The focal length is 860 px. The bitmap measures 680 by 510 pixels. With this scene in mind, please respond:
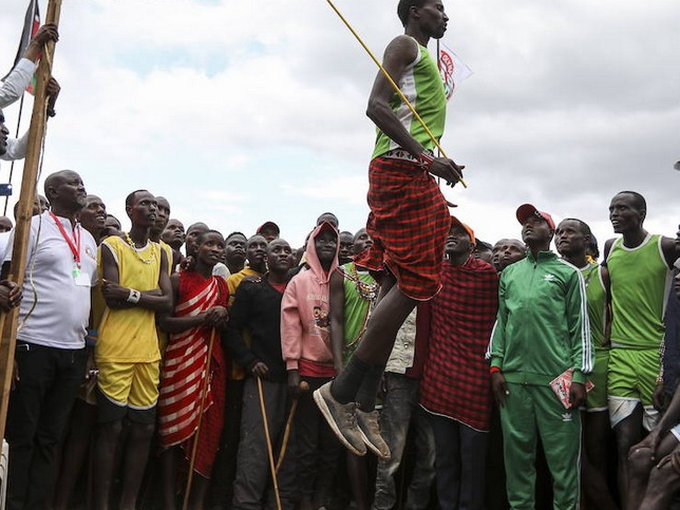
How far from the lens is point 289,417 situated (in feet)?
23.8

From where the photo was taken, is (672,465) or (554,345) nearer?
(672,465)

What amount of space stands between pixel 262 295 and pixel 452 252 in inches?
64.8

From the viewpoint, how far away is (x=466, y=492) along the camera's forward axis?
6633mm

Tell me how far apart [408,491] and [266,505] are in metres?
1.17

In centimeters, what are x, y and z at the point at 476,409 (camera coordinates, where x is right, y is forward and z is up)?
(106, 669, -118)

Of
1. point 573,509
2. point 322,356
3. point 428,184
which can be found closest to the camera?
point 428,184

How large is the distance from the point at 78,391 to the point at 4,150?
2.47m

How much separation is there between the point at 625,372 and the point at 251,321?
304 cm

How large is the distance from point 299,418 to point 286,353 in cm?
58

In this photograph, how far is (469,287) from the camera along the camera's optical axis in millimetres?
7008

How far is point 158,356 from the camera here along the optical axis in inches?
270

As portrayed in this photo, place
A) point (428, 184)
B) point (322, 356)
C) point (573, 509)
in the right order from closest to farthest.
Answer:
point (428, 184)
point (573, 509)
point (322, 356)

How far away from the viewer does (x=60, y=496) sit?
6.67 metres

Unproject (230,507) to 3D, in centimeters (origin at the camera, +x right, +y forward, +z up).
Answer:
(-91, 744, -212)

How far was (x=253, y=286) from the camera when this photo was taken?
740 centimetres

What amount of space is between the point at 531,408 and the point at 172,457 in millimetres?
2894

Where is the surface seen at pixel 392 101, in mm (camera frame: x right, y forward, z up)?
(292, 4757, 852)

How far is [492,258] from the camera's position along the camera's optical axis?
744 centimetres

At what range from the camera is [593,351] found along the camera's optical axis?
6.44 meters

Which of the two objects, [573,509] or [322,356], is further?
[322,356]

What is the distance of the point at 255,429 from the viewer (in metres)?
7.26

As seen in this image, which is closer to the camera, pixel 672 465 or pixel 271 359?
pixel 672 465
